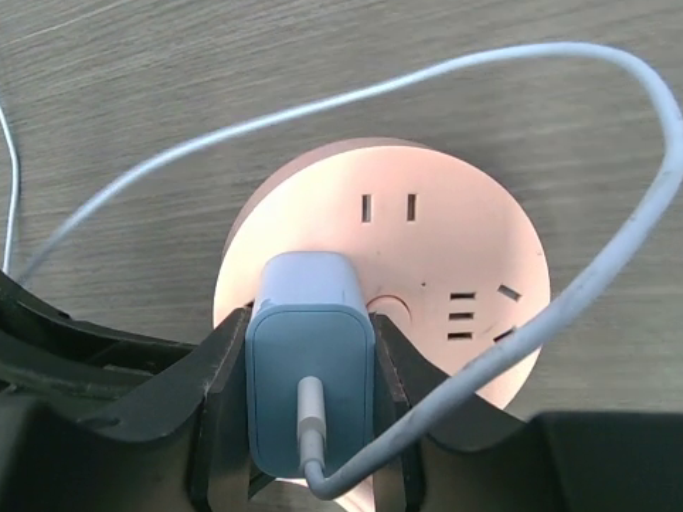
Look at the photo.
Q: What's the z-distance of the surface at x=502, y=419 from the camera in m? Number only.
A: 0.079
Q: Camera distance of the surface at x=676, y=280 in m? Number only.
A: 0.181
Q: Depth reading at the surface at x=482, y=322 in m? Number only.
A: 0.165
